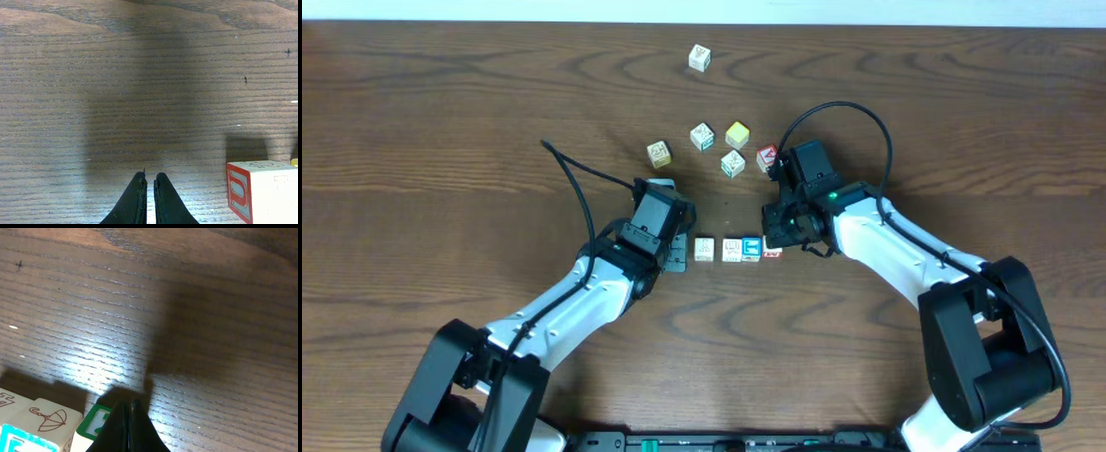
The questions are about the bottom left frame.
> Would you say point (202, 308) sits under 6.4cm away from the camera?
Nope.
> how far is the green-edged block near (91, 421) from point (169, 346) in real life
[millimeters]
53mm
